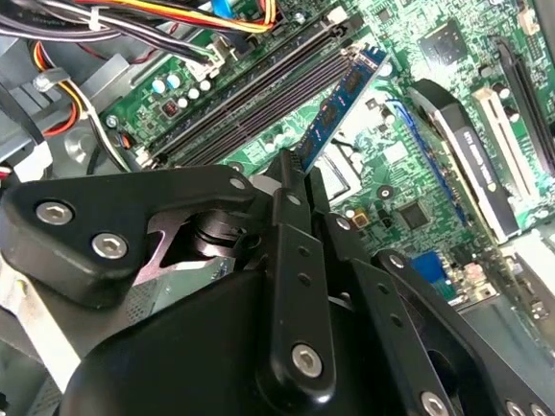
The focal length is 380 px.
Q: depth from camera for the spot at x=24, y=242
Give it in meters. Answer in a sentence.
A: The distance between the lens and the spot at x=24, y=242 is 0.067 m.
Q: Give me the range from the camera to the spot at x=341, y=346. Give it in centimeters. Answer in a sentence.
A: In this image, the depth of the spot at x=341, y=346 is roughly 8.2 cm.
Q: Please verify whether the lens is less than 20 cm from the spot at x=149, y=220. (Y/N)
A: Y
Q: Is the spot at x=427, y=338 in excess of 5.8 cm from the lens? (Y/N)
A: Y
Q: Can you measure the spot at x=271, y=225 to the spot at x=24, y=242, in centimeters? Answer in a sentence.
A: The segment joining the spot at x=271, y=225 and the spot at x=24, y=242 has a length of 6.1 cm.
